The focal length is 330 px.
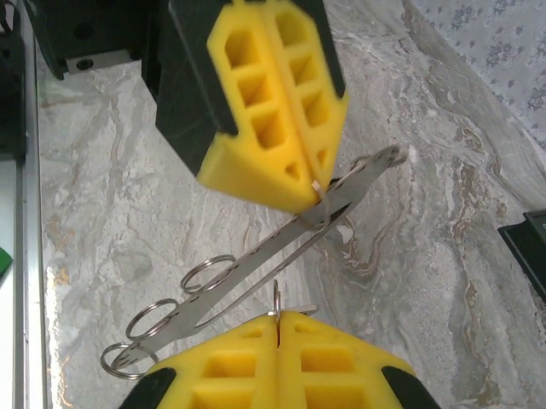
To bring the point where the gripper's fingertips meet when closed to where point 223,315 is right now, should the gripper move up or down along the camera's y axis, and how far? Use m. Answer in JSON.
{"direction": "down", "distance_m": 0.064}

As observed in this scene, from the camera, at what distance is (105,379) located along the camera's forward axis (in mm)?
254

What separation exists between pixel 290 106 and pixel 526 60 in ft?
2.21

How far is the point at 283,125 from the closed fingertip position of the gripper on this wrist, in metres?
0.06

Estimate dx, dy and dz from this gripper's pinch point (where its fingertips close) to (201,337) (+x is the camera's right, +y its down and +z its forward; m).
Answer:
(-0.063, 0.078, 0.190)

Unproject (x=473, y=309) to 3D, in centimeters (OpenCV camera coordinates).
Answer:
(21.5, 11.3, 35.5)

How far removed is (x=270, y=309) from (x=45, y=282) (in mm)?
195

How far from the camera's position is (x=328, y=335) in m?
0.08

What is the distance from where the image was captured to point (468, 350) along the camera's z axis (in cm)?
32.9

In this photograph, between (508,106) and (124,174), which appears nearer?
(124,174)

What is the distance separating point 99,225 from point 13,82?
0.20 metres

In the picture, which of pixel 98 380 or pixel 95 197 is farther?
pixel 95 197

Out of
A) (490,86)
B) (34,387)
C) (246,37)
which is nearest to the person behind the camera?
(246,37)

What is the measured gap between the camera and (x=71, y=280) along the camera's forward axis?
28.5 centimetres

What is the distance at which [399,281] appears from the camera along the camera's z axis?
1.160ft

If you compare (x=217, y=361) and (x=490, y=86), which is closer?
(x=217, y=361)

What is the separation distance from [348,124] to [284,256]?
0.751ft

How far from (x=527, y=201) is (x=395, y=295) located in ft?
0.91

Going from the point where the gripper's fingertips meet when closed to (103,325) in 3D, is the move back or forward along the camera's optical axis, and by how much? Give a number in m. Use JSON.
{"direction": "forward", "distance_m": 0.180}

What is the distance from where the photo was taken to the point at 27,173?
330 millimetres

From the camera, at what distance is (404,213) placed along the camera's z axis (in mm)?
405

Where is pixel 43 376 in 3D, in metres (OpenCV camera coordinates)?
(-0.172, 0.128, 0.247)

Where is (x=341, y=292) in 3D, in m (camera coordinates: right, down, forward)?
(0.068, 0.088, 0.333)

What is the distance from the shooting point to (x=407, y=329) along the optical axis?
12.89 inches

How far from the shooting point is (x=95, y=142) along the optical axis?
1.194 ft

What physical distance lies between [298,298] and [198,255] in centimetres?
10.5

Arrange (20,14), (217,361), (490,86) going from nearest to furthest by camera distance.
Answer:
(217,361)
(20,14)
(490,86)
